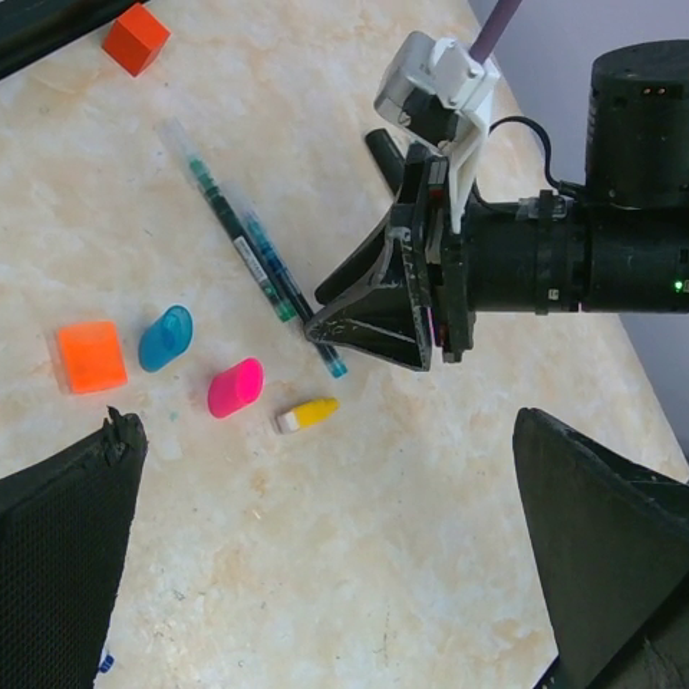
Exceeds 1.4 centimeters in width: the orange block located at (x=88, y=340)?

Yes

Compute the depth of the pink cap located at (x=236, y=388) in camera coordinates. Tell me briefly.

The pink cap located at (x=236, y=388) is at a depth of 31.6 centimeters.

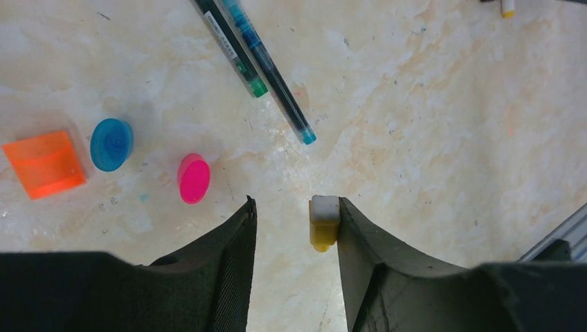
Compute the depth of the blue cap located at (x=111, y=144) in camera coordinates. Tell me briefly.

The blue cap located at (x=111, y=144) is at a depth of 15.1 centimeters.

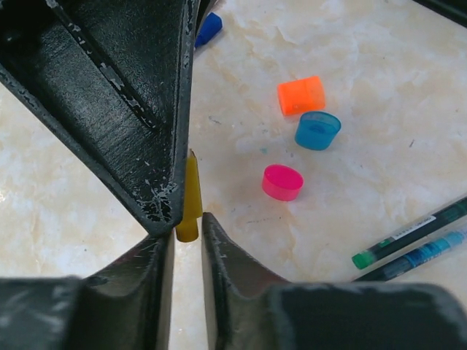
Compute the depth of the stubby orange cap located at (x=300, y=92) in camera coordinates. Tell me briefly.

The stubby orange cap located at (x=300, y=92) is at a depth of 23.7 centimeters.

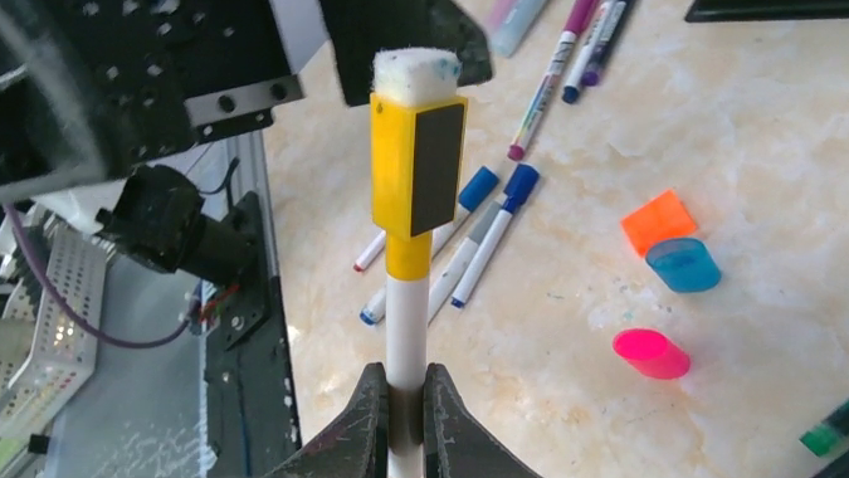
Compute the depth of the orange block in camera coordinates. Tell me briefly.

The orange block is at a depth of 28.0 centimeters.

